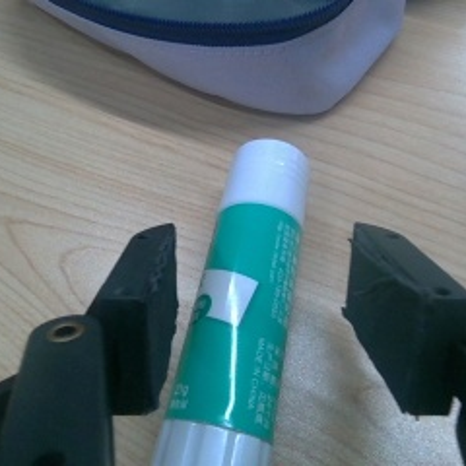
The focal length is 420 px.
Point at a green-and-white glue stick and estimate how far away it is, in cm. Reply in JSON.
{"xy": [218, 424], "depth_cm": 7.4}
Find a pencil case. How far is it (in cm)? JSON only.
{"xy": [278, 55], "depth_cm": 14.2}
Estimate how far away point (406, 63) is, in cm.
18.7
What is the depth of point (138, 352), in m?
0.071
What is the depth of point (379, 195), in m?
0.146
